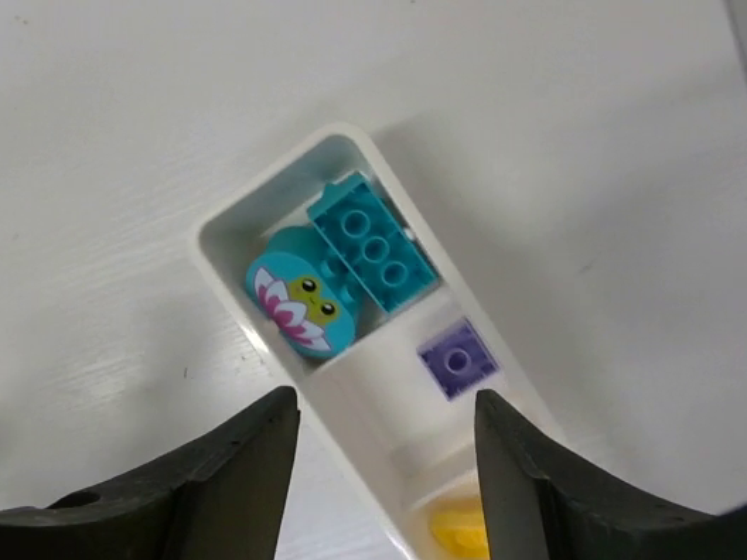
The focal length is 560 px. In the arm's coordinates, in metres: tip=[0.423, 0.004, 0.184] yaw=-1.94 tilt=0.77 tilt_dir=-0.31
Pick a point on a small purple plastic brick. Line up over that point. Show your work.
Small purple plastic brick: at (454, 355)
Spot straight below the gripper: (412, 332)
Gap right in the picture ≈ 0.023 m
Gap up in the picture ≈ -0.010 m
Picture right, in the arm's axes = (cos(yaw), sin(yaw)) = (cos(-1.94), sin(-1.94)) = (-0.361, -0.933)
Picture up, in the arm's axes = (-sin(yaw), cos(yaw)) = (0.933, -0.361)
Move = gap right · picture right + gap up · picture up = 0.023 · (-0.361, -0.933) + (-0.010) · (0.933, -0.361) = (-0.018, -0.018) m
New position = tip + move = (0.423, 0.004) + (-0.018, -0.018) = (0.405, -0.014) m
Length of the move = √((-0.018)² + (-0.018)²) = 0.025 m
Lined up before moving (within 0.02 m)? 0.025 ≥ 0.02, so no
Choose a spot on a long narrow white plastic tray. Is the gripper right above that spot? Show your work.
Long narrow white plastic tray: at (375, 405)
Spot straight below the gripper: (412, 332)
Gap right in the picture ≈ -0.021 m
Gap up in the picture ≈ -0.042 m
Picture right, in the arm's axes = (cos(yaw), sin(yaw)) = (cos(-1.94), sin(-1.94)) = (-0.361, -0.933)
Picture up, in the arm's axes = (-sin(yaw), cos(yaw)) = (0.933, -0.361)
Move = gap right · picture right + gap up · picture up = -0.021 · (-0.361, -0.933) + (-0.042) · (0.933, -0.361) = (-0.032, 0.035) m
New position = tip + move = (0.423, 0.004) + (-0.032, 0.035) = (0.391, 0.039) m
Length of the move = √((-0.032)² + 0.035²) = 0.047 m
Lined up (within 0.02 m)? 0.047 ≥ 0.02, so no
